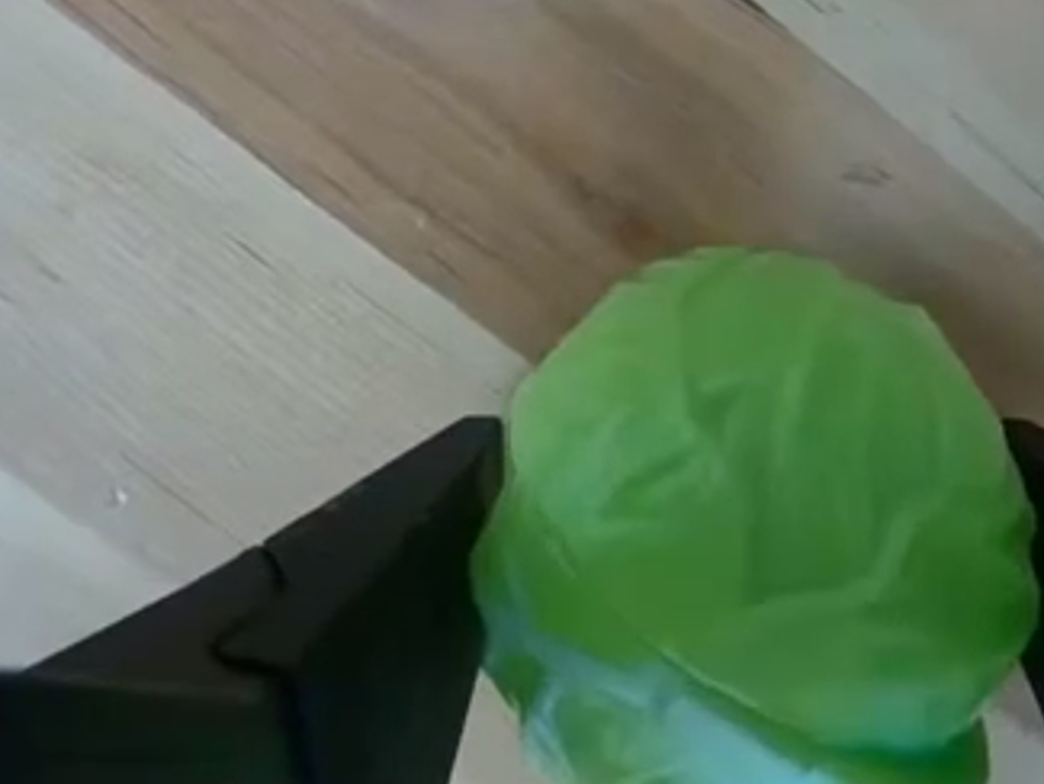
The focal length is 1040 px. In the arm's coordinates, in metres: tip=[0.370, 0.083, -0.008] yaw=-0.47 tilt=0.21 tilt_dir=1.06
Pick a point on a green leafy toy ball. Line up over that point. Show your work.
Green leafy toy ball: pixel (753, 547)
Going straight down, the gripper lands at: (765, 474)
Offset right in the picture ≈ -0.004 m
Offset up in the picture ≈ 0.004 m
Picture right, in the arm's axes = (cos(yaw), sin(yaw)) = (cos(-0.47), sin(-0.47)) = (0.892, -0.453)
Picture up, in the arm's axes = (-sin(yaw), cos(yaw)) = (0.453, 0.892)
Move = offset right * picture right + offset up * picture up = -0.004 * (0.892, -0.453) + 0.004 * (0.453, 0.892) = (-0.002, 0.005) m
Target = tip + move = (0.370, 0.083) + (-0.002, 0.005) = (0.368, 0.088) m
Distance to move = sqrt((-0.002)^2 + 0.005^2) = 0.005 m
Lined up before the move (within 0.02 m)? 0.005 < 0.02, so yes
